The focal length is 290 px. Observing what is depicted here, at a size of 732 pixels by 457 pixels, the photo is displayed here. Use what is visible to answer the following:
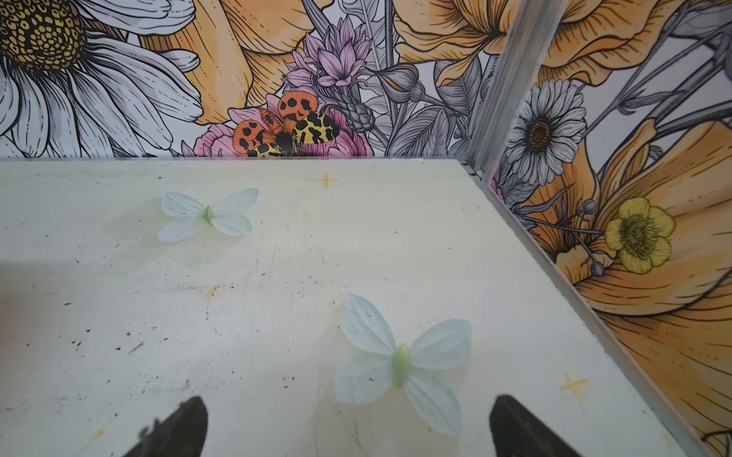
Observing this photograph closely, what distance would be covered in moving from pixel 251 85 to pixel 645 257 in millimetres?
466

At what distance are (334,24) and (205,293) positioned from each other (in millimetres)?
322

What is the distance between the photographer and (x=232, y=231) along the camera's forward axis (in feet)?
0.947

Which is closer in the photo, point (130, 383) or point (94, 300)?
point (130, 383)

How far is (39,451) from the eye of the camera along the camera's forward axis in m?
0.145

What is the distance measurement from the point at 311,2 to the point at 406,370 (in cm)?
37.6

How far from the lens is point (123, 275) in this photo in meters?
0.236

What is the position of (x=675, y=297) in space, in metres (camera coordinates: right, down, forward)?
(0.261, 0.055, 0.257)

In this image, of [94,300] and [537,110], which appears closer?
[94,300]

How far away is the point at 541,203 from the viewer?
396 mm

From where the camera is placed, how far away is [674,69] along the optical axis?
25.9 cm

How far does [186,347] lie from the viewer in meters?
0.197

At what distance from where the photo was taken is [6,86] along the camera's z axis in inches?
12.81

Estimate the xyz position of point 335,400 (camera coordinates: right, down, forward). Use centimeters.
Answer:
(-2.1, 10.7, 18.5)

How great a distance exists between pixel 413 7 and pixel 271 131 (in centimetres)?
23.5

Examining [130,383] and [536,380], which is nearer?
[130,383]

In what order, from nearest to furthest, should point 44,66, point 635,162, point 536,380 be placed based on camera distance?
point 536,380
point 635,162
point 44,66

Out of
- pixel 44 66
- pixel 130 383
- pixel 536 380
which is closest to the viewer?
pixel 130 383

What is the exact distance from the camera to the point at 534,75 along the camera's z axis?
397 mm

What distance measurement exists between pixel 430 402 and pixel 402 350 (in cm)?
3.7

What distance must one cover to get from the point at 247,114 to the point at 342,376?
351mm

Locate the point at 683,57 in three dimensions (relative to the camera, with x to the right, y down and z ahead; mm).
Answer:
(251, -127, 253)

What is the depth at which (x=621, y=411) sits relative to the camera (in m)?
0.205
